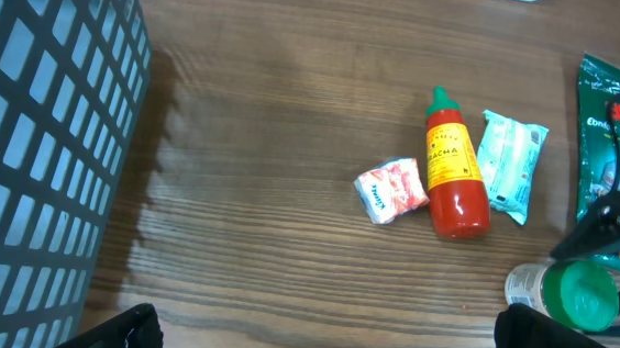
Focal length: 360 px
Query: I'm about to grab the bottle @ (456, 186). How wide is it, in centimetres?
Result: 5.0 cm
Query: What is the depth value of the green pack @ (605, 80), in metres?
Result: 0.497 m
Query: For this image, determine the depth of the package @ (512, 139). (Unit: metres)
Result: 0.416 m
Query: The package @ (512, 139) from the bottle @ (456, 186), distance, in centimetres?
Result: 11.3 cm
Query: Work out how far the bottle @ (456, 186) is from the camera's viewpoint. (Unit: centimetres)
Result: 36.5 cm
